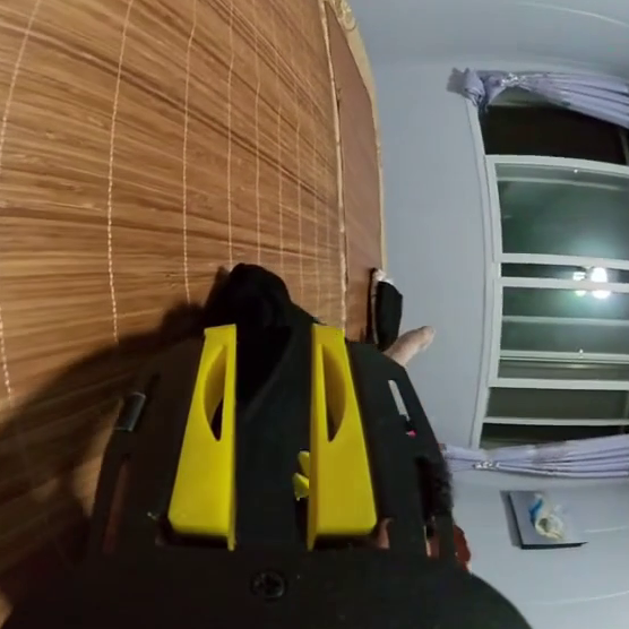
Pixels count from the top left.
Looking through the camera, the spot at pixel (x=206, y=285) is about 28 cm away.
A string stretched from the spot at pixel (x=415, y=225) to the spot at pixel (x=394, y=298) would measure 139 cm.
From the camera's viewpoint, the closer of the spot at pixel (x=61, y=205) and the spot at pixel (x=415, y=225) is the spot at pixel (x=61, y=205).
The range from the camera to the spot at pixel (x=516, y=390) is 234 cm.
Of the spot at pixel (x=401, y=180) and the spot at pixel (x=394, y=298), the one farther from the camera is the spot at pixel (x=401, y=180).
